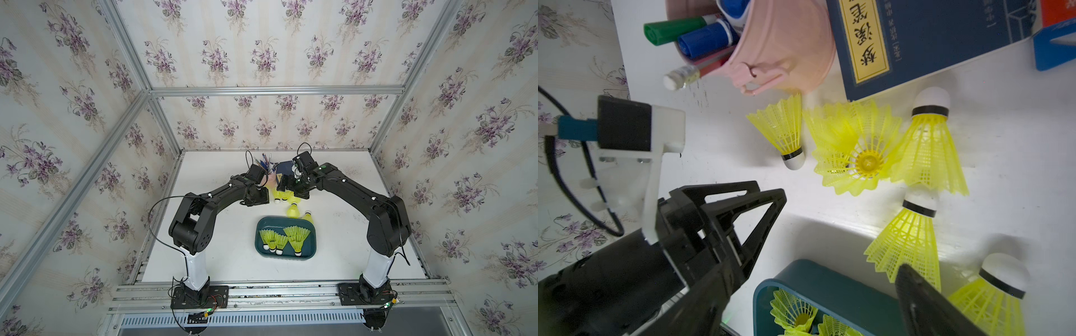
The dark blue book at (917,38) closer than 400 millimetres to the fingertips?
Yes
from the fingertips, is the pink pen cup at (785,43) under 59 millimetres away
No
